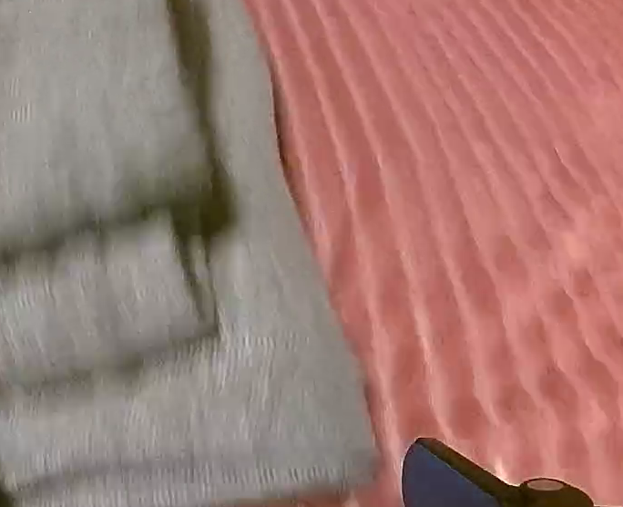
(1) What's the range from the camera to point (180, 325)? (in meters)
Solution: It's 0.146 meters away.
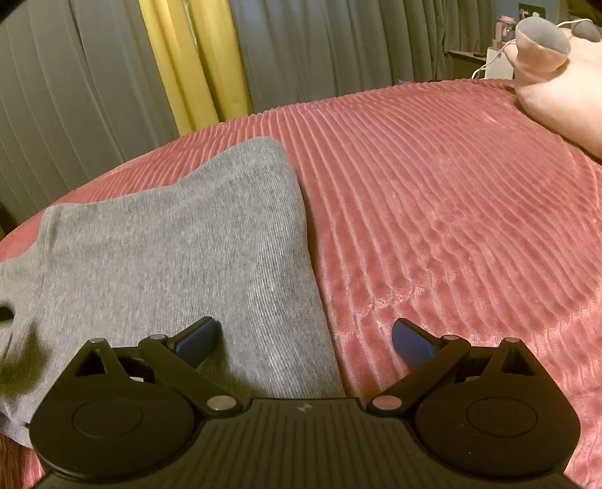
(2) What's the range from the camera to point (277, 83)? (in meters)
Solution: It's 1.015 meters away.
